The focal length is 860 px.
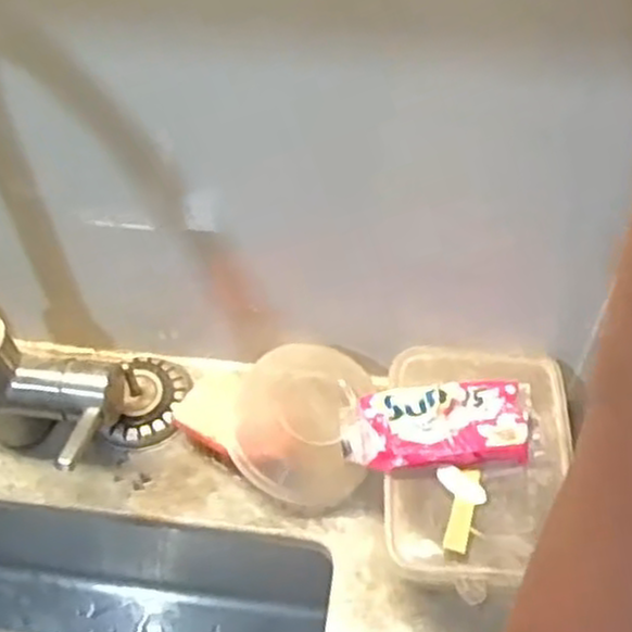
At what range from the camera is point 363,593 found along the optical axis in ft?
1.858

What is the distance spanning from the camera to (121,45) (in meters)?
0.457

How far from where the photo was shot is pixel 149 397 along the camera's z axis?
0.643 meters

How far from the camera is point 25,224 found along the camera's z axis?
1.890ft

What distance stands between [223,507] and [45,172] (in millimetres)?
251

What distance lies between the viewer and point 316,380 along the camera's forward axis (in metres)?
0.615

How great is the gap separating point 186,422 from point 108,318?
0.337ft

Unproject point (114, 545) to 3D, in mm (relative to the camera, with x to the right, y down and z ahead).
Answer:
(-187, 213, 776)

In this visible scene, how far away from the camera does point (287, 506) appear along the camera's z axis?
0.604m

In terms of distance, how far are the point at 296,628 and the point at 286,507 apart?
25.7 cm

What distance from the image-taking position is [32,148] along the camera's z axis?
52.3 centimetres

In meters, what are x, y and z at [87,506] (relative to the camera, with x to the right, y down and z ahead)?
(-0.165, 0.138, 0.609)

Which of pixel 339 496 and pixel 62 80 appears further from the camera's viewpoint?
pixel 339 496

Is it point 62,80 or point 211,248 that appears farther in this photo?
point 211,248

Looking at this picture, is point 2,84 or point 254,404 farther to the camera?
point 254,404

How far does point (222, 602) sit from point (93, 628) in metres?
0.120

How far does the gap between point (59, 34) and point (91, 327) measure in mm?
276

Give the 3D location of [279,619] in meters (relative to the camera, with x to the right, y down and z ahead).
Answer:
(-0.035, 0.292, 0.802)

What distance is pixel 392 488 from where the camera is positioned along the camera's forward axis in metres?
0.551

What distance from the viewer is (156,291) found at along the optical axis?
0.641 metres

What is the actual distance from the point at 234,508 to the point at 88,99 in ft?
0.940
